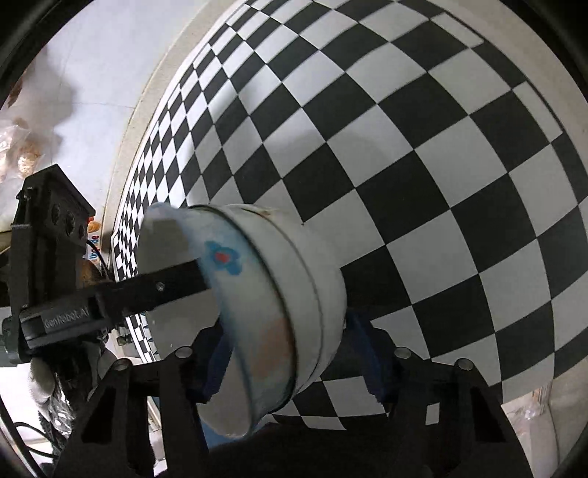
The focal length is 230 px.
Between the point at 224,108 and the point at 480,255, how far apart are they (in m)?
0.227

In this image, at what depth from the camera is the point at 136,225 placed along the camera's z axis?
36.6cm

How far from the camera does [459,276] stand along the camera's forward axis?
86mm

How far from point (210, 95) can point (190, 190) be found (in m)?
0.109

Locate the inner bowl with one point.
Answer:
[235, 257]

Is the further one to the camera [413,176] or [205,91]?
[205,91]

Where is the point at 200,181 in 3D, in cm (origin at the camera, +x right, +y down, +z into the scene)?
(-9.2, -6.7, 20.2)

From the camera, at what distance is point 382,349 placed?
76 mm

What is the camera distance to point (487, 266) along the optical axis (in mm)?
77

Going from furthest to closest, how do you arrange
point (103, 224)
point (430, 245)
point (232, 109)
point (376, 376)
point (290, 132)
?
point (103, 224)
point (232, 109)
point (290, 132)
point (430, 245)
point (376, 376)

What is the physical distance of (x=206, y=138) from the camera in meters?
0.195

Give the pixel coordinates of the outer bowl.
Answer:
(316, 278)

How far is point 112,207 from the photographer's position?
0.516m

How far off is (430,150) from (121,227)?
0.655m

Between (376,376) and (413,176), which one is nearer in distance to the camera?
(376,376)

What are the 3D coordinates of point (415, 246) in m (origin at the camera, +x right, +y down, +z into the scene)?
(0.059, -0.001, 0.099)

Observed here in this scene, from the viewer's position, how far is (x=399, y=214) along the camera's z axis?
102 mm

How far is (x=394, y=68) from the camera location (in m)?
0.088

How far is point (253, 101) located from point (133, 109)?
1.160 ft
